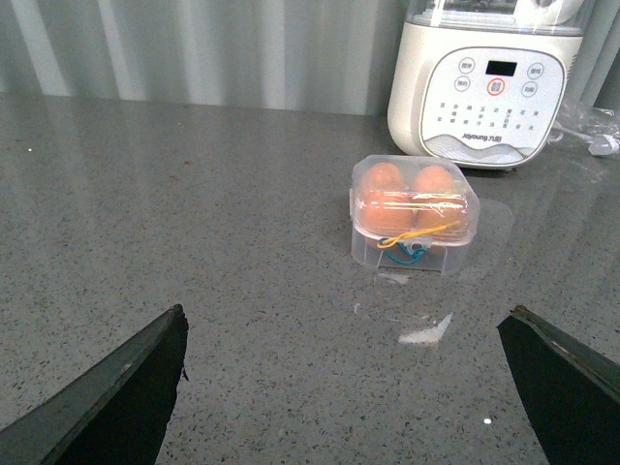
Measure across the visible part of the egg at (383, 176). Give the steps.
Real size ≈ 3.4 cm
Edges: (364, 175), (402, 177)
Size in pixels = √((402 - 364)² + (177 - 175)²) = 38 px
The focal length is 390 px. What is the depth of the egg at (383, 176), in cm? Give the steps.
Distance from the camera = focal length · real size / size in pixels = 390 · 3.4 / 38 = 34.9 cm
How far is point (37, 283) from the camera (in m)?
0.286
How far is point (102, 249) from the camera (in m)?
0.327
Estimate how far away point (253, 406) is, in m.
0.209
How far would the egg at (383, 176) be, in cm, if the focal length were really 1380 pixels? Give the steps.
Distance from the camera = focal length · real size / size in pixels = 1380 · 3.4 / 38 = 123.5 cm
